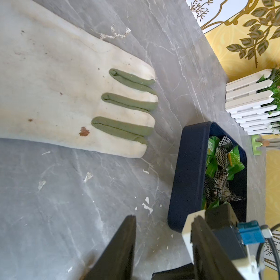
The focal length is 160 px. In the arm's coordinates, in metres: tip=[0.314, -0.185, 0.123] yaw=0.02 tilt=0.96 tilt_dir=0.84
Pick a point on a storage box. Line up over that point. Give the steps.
Storage box: pixel (188, 169)
Spot straight below the gripper: (89, 196)
Offset right in the image ≈ 0.153 m
Offset up in the image ≈ 0.027 m
Image right, in the arm's axes = (cos(yaw), sin(yaw)) = (cos(0.02), sin(0.02)) = (1.000, 0.020)
Image up, in the arm's axes = (-sin(yaw), cos(yaw)) = (-0.020, 1.000)
Move = offset right · image right + offset up · image up = 0.153 · (1.000, 0.020) + 0.027 · (-0.020, 1.000) = (0.152, 0.030) m
Target = tip + move = (0.314, -0.185) + (0.152, 0.030) = (0.466, -0.155) m
Length of the move = √(0.152² + 0.030²) = 0.155 m
Lined up already (within 0.02 m)? 0.155 ≥ 0.02, so no
